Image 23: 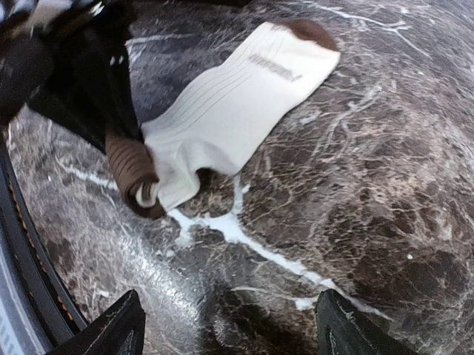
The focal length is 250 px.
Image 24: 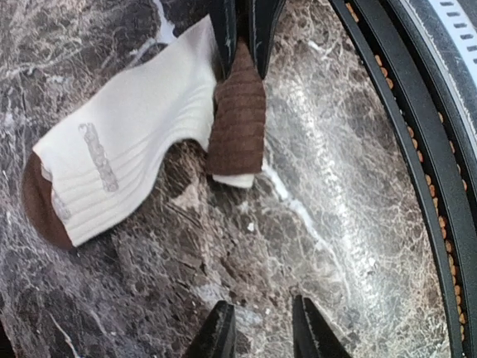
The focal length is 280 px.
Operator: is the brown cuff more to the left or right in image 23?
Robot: Left.
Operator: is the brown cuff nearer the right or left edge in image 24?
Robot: Left.
